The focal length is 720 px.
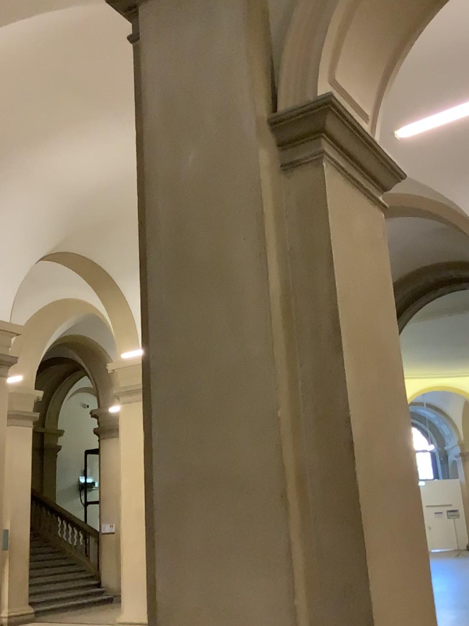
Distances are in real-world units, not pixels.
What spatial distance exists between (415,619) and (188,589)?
827mm

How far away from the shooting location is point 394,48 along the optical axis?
3277 mm

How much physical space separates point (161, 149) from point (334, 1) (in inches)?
35.2

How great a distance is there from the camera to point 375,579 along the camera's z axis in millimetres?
2373

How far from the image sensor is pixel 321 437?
8.16 ft

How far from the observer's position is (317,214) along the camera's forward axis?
2.67m

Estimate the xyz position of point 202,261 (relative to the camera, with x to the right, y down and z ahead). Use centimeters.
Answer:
(-12, -19, 269)

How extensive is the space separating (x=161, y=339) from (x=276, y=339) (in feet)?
1.62

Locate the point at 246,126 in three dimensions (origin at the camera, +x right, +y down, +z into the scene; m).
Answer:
(0.05, -0.71, 2.75)

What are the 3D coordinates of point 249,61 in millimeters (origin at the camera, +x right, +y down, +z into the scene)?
(60, -992, 2842)

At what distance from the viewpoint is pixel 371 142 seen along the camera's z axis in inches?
126

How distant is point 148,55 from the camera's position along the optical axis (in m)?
3.10

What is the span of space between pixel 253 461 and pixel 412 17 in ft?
6.98

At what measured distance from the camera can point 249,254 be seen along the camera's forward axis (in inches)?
102

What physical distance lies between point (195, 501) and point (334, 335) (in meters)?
0.77

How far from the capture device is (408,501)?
2674 millimetres

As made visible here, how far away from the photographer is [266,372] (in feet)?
8.04

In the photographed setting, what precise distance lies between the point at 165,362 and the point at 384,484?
0.90 m
